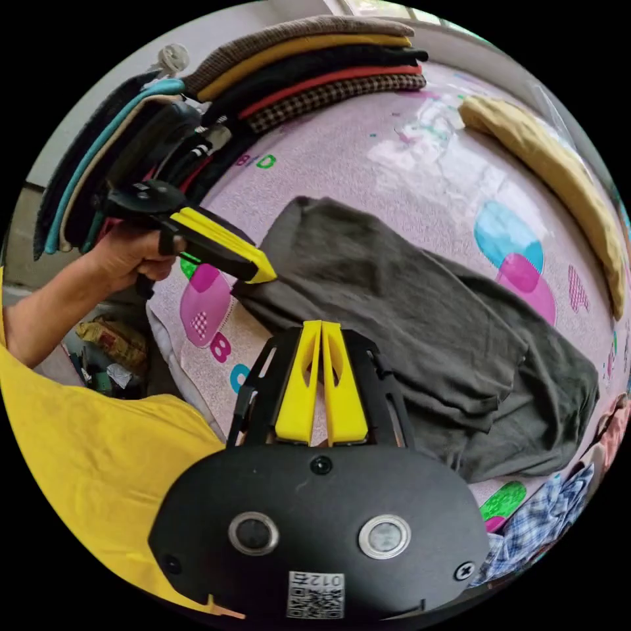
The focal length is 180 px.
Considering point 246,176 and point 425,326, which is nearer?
point 425,326

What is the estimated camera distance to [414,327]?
0.208 meters

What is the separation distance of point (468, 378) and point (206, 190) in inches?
26.95

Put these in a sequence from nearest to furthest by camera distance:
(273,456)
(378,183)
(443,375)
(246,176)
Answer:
(273,456) → (443,375) → (378,183) → (246,176)

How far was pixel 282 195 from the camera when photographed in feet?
0.993

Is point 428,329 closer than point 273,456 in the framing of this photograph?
No

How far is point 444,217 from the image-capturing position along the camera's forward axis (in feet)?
0.717

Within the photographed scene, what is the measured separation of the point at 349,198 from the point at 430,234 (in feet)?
0.470

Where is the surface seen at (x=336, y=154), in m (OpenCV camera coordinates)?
(0.039, -0.338, 0.284)

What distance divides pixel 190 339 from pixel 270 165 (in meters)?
0.413

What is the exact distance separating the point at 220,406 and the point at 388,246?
1.215 ft

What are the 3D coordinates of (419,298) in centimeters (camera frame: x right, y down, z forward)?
(12.9, -2.7, 21.1)

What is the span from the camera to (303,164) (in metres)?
0.301

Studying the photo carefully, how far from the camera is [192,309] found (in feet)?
1.072

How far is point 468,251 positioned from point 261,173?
16.97 inches

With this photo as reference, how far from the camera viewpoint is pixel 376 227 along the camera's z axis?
0.730 feet

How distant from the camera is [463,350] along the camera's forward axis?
0.187 m

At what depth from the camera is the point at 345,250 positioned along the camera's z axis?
0.234m

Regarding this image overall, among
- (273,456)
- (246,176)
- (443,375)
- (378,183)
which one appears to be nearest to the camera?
(273,456)

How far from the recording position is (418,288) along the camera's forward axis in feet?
0.696

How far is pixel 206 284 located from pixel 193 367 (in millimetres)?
166

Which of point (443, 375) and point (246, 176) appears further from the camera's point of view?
point (246, 176)

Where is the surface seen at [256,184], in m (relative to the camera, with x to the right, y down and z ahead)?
(-0.132, -0.296, 0.324)
